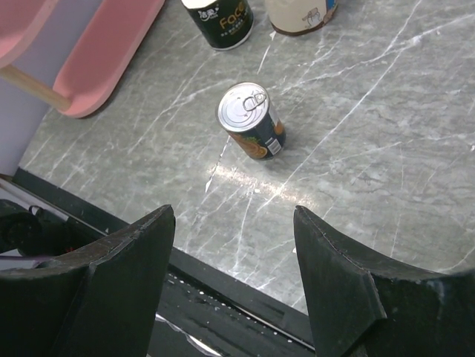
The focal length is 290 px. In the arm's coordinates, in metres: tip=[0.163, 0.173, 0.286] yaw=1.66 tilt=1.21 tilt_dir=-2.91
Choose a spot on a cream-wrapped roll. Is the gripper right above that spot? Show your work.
Cream-wrapped roll: pixel (292, 16)
Going straight down, the gripper lands at: (313, 248)
Error right in the image: about -0.003 m
Error up in the image: about 0.364 m
Image right, in the arm's axes = (cos(yaw), sin(yaw)) = (cos(1.66), sin(1.66)) = (-0.089, 0.996)
Image up, in the arm's axes = (-sin(yaw), cos(yaw)) = (-0.996, -0.089)
Move = error right * image right + error up * image up = -0.003 * (-0.089, 0.996) + 0.364 * (-0.996, -0.089) = (-0.362, -0.035) m
New position = tip + move = (0.163, 0.173) + (-0.362, -0.035) = (-0.199, 0.138) m
Length of the move = sqrt((-0.362)^2 + (-0.035)^2) = 0.364 m
Lined up (within 0.02 m)? 0.364 >= 0.02, so no
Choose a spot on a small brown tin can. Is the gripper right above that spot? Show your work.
Small brown tin can: pixel (246, 113)
Going straight down, the gripper lands at: (313, 248)
Error right in the image: about -0.059 m
Error up in the image: about 0.164 m
Image right, in the arm's axes = (cos(yaw), sin(yaw)) = (cos(1.66), sin(1.66)) = (-0.089, 0.996)
Image up, in the arm's axes = (-sin(yaw), cos(yaw)) = (-0.996, -0.089)
Move = error right * image right + error up * image up = -0.059 * (-0.089, 0.996) + 0.164 * (-0.996, -0.089) = (-0.158, -0.073) m
New position = tip + move = (0.163, 0.173) + (-0.158, -0.073) = (0.005, 0.100) m
Length of the move = sqrt((-0.158)^2 + (-0.073)^2) = 0.174 m
Lined up (within 0.02 m)? 0.174 >= 0.02, so no
